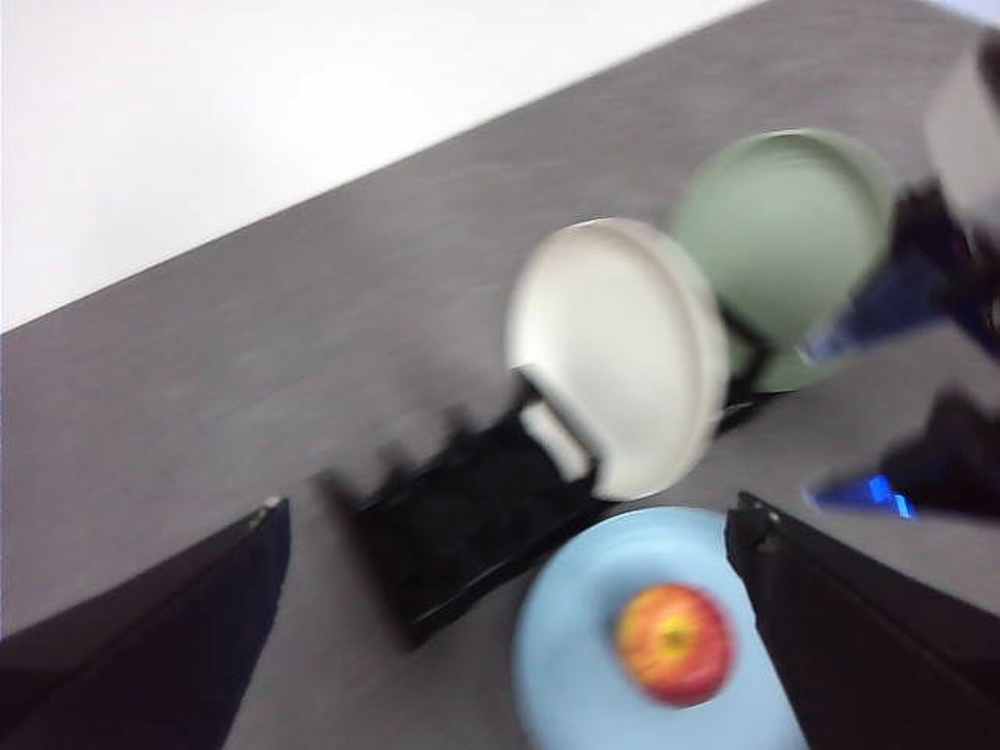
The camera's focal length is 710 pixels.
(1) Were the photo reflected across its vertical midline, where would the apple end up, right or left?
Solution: Left.
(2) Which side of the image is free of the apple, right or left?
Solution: Left.
